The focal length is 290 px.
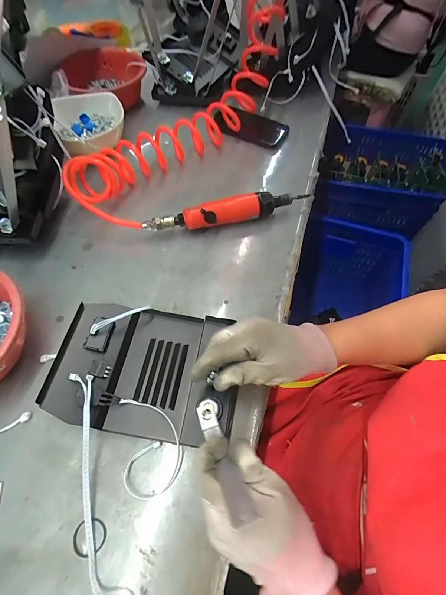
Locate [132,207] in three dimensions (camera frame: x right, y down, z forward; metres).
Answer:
(-0.171, -0.169, 0.548)

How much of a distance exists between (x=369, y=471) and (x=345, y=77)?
143.1 cm

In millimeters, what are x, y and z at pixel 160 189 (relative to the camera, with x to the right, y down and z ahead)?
(-122, -212, 569)

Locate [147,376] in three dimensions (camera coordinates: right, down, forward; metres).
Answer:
(-0.094, 0.098, 0.363)

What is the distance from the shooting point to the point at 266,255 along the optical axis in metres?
0.458

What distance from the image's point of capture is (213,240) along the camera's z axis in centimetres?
47.4

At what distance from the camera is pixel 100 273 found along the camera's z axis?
0.450 metres

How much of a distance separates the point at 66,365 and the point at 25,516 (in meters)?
0.153

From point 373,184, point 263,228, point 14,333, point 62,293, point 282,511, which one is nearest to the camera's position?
point 282,511

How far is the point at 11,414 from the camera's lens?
34.4cm

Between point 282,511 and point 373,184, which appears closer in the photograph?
point 282,511

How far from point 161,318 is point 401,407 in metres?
0.299

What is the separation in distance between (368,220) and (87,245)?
121.5cm

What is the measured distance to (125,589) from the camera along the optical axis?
273 millimetres

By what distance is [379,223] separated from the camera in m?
1.288

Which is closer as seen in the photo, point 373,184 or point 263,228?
point 263,228

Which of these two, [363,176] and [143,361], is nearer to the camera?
[143,361]

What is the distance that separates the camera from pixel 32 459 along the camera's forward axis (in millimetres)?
324

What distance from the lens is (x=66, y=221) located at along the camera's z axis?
505 mm

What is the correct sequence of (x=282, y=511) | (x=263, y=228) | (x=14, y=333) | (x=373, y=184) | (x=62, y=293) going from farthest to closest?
(x=373, y=184), (x=263, y=228), (x=62, y=293), (x=14, y=333), (x=282, y=511)

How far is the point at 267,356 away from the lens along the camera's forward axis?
28.7 cm

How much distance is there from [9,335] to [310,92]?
0.741 m

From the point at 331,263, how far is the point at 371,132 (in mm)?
624
